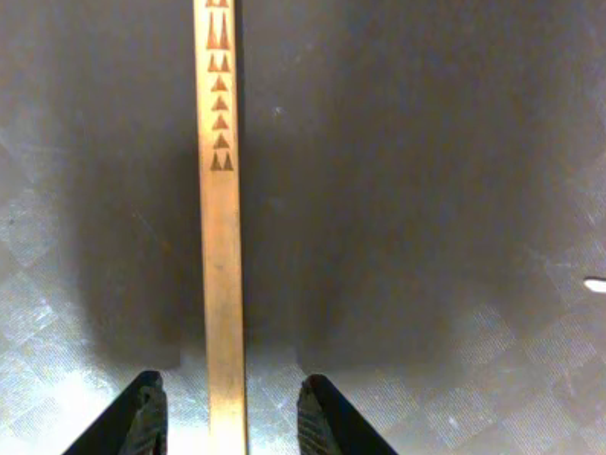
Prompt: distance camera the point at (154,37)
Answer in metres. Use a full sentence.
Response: The camera is separated from the point at (154,37) by 0.092 metres.

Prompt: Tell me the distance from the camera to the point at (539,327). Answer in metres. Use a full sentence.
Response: The camera is separated from the point at (539,327) by 0.111 metres.

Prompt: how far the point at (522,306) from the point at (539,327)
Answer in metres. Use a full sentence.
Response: Measured point to point, the point at (522,306) and the point at (539,327) are 0.006 metres apart.

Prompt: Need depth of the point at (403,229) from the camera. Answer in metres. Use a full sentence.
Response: Measured from the camera, the point at (403,229) is 0.105 metres away.

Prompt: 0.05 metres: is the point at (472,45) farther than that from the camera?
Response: Yep.

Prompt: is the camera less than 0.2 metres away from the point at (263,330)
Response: Yep.

